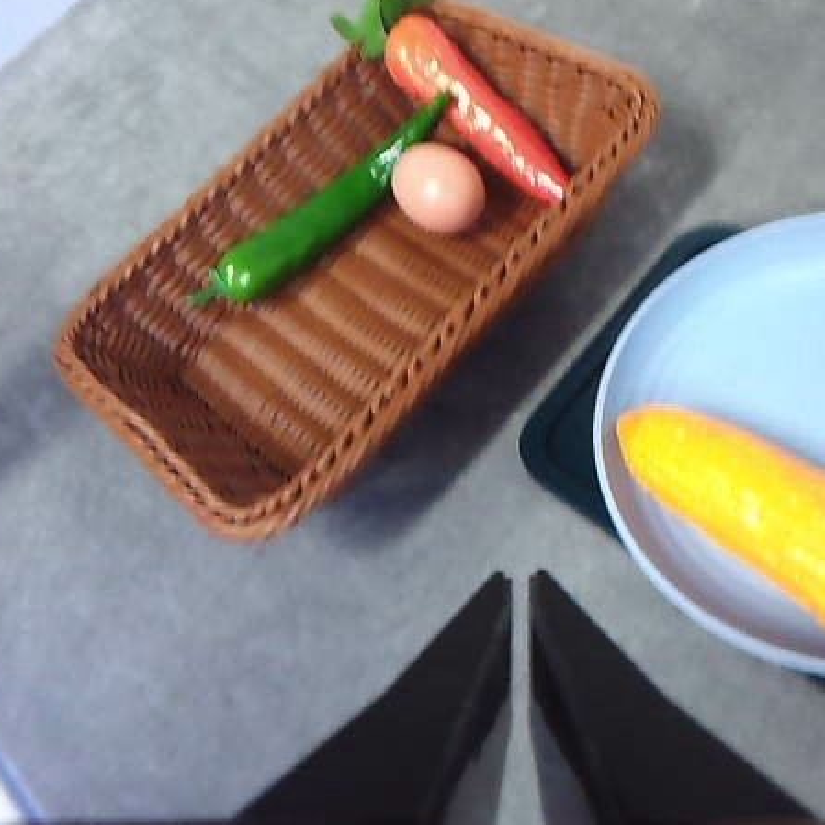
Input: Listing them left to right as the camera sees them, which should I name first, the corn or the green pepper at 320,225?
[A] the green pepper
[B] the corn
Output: [A]
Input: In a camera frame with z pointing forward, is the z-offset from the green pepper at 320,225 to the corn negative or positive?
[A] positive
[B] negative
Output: [B]
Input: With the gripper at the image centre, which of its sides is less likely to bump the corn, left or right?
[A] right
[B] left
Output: [B]
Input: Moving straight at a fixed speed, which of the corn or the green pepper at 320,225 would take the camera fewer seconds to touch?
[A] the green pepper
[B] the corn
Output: [B]
